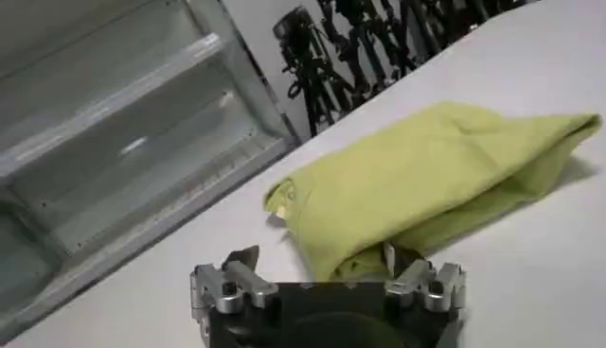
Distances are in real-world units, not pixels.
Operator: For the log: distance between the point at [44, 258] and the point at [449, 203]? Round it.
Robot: ~141 cm
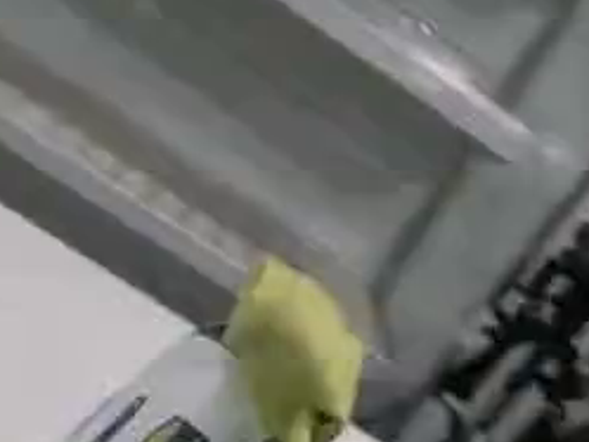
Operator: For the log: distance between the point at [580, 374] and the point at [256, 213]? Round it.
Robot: ~59 cm
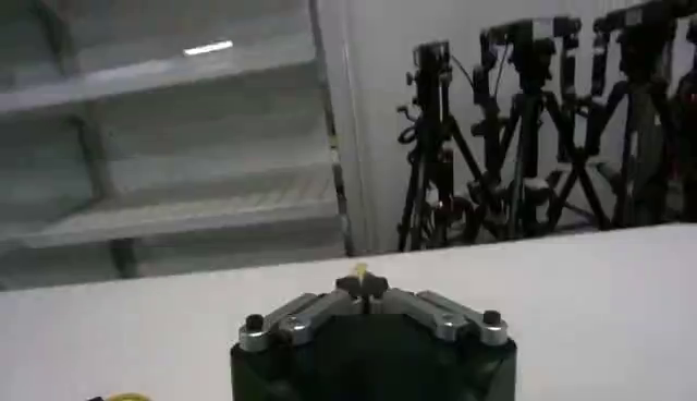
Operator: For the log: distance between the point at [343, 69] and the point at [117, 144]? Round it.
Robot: ~85 cm
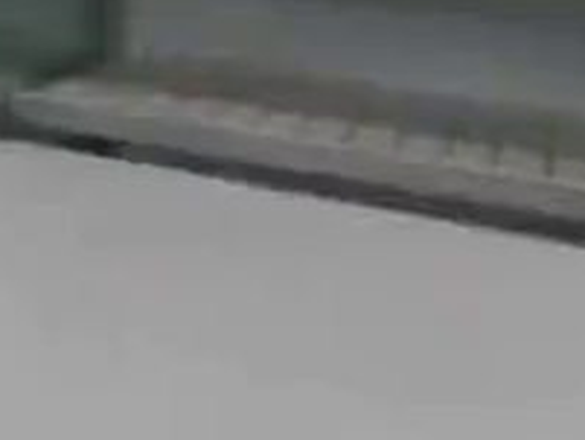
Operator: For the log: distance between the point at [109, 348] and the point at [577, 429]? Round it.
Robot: ~21 cm
